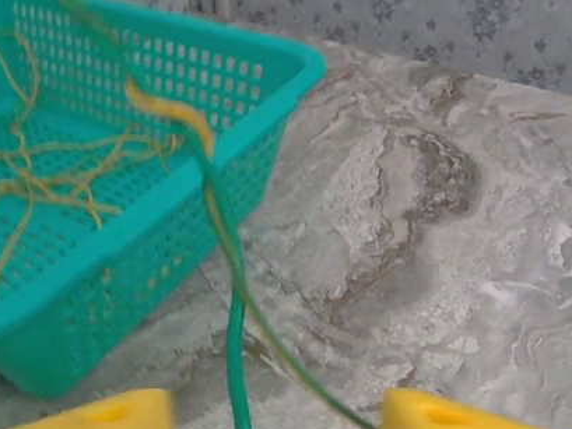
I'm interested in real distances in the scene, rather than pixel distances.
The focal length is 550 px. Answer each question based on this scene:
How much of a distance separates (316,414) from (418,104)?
32.1cm

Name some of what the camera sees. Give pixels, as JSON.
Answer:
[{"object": "hanging strand", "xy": [237, 408]}]

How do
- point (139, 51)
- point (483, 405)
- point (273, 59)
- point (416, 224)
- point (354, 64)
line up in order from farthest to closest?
point (354, 64)
point (139, 51)
point (416, 224)
point (273, 59)
point (483, 405)

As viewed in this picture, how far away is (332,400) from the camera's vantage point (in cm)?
26.3

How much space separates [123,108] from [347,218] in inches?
7.80

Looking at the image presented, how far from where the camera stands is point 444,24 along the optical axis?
605 millimetres

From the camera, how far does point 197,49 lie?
1.215 feet

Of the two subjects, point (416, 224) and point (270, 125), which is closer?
point (270, 125)

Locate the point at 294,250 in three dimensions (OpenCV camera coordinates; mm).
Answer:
(5, 23, 351)

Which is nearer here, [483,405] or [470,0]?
[483,405]

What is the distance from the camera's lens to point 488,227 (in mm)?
369

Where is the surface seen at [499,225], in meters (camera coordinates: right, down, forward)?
(0.143, 0.007, 0.370)

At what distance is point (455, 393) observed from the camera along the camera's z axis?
0.273 m

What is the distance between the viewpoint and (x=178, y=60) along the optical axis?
38.2 centimetres

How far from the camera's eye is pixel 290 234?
1.192ft

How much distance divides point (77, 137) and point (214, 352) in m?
0.247

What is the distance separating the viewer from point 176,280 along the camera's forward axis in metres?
0.313

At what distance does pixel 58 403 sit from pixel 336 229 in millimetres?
195
